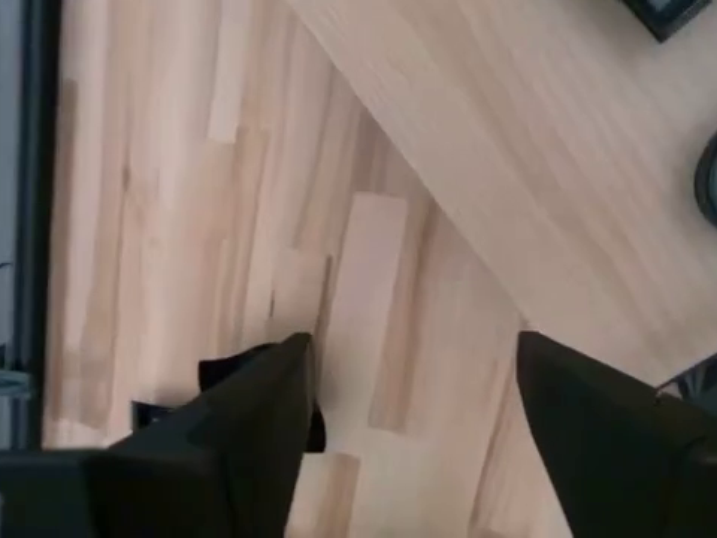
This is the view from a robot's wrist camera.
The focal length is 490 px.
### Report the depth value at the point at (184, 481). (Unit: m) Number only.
0.050

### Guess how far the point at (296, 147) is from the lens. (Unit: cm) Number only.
35.6

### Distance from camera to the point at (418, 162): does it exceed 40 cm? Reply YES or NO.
NO

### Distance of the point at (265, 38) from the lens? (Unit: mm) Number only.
349

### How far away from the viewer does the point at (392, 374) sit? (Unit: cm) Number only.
36.5

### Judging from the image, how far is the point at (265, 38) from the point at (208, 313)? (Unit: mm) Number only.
212

